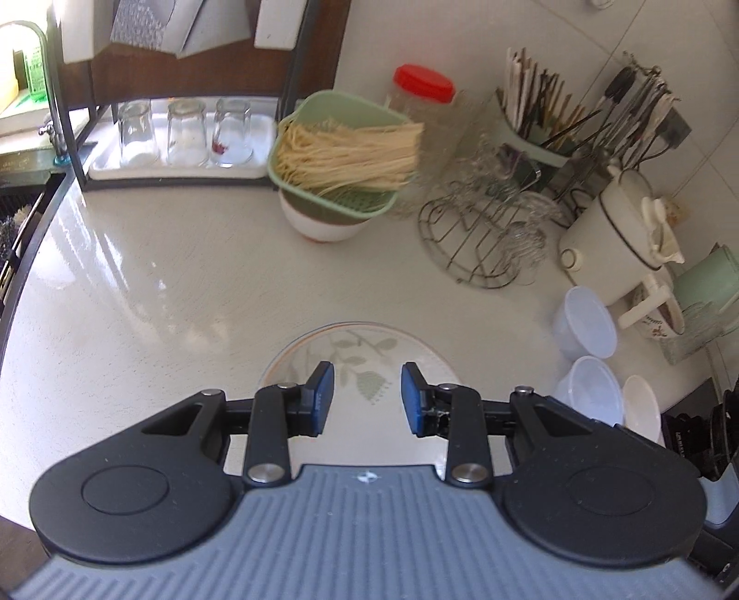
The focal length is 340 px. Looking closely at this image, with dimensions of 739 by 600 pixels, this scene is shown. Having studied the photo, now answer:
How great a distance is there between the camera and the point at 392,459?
0.954 feet

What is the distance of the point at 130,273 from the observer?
308 millimetres

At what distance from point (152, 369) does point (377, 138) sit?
307 mm

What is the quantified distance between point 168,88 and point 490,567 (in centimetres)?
50.8

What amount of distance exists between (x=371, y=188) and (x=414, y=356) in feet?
0.549

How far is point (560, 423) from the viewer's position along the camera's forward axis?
0.080m

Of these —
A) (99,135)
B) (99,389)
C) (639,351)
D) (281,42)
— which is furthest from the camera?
(639,351)

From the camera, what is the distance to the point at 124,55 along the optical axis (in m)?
0.266

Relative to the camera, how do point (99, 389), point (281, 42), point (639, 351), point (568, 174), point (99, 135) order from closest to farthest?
point (99, 389), point (281, 42), point (99, 135), point (639, 351), point (568, 174)

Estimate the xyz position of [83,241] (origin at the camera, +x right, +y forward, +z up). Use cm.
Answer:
(-34.0, 30.5, 5.9)

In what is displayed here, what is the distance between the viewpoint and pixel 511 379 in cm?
38.6

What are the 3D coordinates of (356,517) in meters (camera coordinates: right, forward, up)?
(-0.002, 0.048, -0.038)

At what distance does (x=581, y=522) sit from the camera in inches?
1.58

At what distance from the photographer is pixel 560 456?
0.195 feet

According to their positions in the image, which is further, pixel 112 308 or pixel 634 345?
pixel 634 345

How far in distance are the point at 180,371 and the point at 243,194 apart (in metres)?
0.242

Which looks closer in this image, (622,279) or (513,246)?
(513,246)

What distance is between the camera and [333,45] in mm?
362

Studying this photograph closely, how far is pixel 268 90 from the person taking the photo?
0.385m

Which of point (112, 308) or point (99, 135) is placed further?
point (99, 135)

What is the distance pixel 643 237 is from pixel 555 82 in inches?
11.09

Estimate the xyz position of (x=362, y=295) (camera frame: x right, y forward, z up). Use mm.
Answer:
(-6, 387, -5)

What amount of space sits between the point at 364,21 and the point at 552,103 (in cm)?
32.1
